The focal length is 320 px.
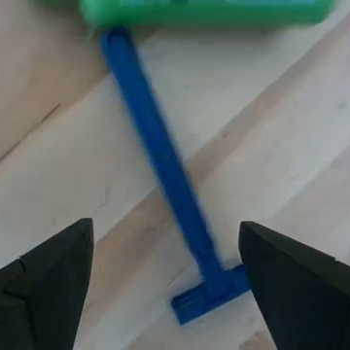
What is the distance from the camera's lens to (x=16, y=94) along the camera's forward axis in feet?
0.333

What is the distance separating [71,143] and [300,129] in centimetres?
9.5

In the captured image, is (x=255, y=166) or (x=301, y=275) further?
(x=255, y=166)

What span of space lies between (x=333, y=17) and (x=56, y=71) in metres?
0.111

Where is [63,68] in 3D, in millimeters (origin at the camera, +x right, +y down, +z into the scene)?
(-38, -37, 105)

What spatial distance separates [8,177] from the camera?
4.21 inches

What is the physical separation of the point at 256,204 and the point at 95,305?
8.2 cm

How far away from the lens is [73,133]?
11.1cm

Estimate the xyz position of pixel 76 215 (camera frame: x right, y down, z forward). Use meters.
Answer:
(-0.038, 0.016, 0.118)

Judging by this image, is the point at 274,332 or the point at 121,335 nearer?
the point at 274,332

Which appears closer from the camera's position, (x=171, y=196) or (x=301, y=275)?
(x=301, y=275)

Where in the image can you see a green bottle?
(207, 11)

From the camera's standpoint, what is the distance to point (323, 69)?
137mm

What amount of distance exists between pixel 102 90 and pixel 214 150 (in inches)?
1.98

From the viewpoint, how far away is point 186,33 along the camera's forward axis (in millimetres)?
116

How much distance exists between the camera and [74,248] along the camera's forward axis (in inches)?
3.16

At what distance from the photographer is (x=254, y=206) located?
0.469 feet

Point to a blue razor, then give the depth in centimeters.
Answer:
(167, 191), 12.2 centimeters

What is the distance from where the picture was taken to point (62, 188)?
0.114m
